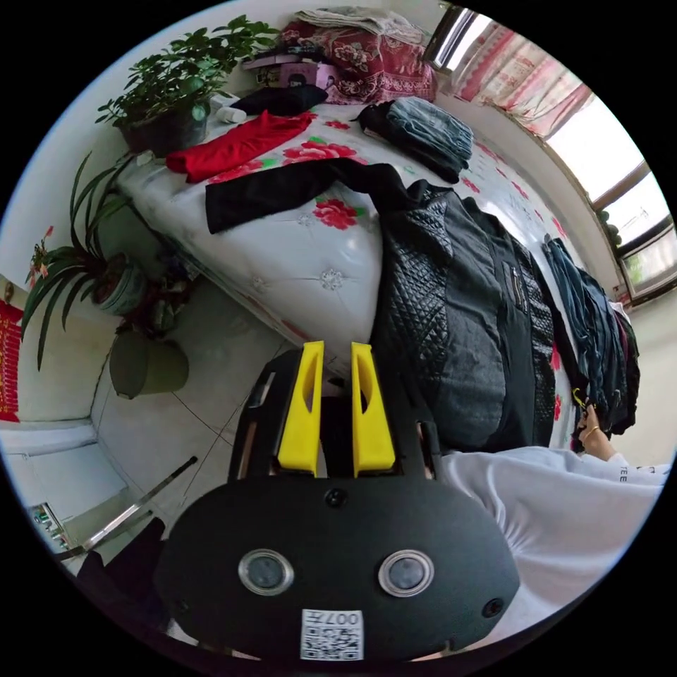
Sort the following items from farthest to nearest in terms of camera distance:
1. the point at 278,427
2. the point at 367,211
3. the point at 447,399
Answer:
the point at 367,211, the point at 447,399, the point at 278,427

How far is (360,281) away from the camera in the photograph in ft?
0.963

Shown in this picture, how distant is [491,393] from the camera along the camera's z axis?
0.276 m

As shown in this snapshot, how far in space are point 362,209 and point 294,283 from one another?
0.212 m

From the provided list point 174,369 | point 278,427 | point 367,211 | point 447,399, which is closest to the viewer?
point 278,427

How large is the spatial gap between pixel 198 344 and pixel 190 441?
0.581 meters

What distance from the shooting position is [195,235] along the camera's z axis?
28.5 cm

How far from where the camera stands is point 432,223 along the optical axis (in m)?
0.310

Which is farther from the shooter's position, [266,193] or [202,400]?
[202,400]

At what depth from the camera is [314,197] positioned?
0.319 metres

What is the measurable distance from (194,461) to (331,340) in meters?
1.196

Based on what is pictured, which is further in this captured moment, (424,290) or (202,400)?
(202,400)

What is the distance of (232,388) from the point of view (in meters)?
0.986

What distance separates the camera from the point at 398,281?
0.288 meters

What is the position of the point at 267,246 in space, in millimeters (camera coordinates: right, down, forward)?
(-118, -153, 279)

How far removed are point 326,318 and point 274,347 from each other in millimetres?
863

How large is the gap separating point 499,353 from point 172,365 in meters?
1.290

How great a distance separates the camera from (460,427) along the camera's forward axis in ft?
0.894

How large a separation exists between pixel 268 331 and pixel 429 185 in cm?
100.9

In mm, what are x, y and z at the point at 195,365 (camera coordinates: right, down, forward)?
(-851, 129, 964)

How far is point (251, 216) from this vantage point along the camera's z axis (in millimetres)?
280

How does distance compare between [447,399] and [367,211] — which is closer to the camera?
[447,399]

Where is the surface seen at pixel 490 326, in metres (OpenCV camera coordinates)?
(0.289, -0.033, 0.319)
